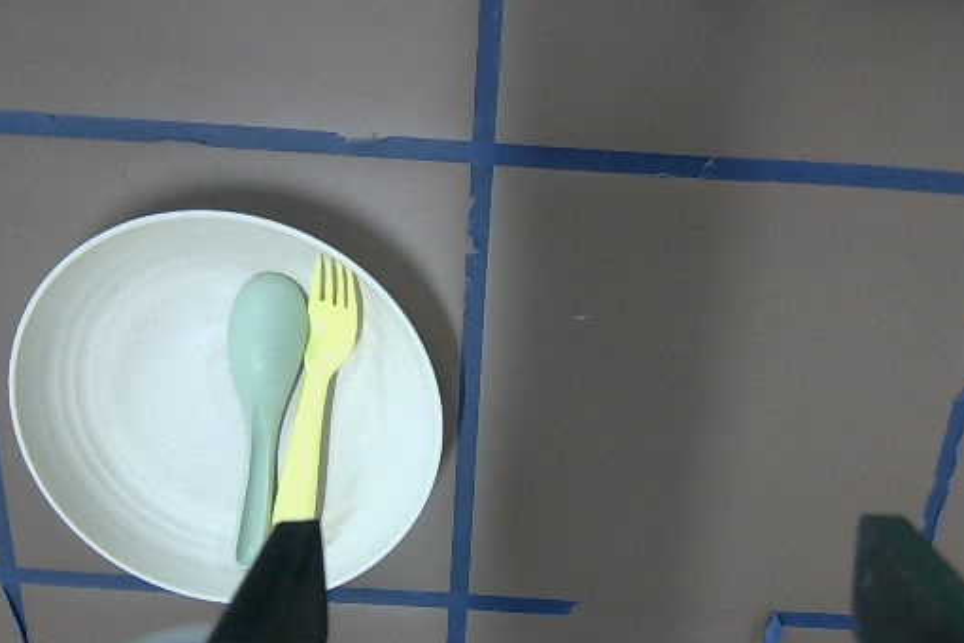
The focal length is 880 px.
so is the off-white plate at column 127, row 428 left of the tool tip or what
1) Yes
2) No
1
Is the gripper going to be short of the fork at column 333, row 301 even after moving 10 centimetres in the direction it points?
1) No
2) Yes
2
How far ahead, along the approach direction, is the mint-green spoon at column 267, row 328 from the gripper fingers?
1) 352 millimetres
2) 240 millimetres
2
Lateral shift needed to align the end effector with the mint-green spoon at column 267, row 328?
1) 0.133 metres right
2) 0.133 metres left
2
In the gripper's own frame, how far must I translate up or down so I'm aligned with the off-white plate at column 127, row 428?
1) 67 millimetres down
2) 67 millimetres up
1
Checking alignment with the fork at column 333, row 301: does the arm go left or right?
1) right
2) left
2
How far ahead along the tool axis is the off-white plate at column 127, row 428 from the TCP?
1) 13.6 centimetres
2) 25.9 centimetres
2
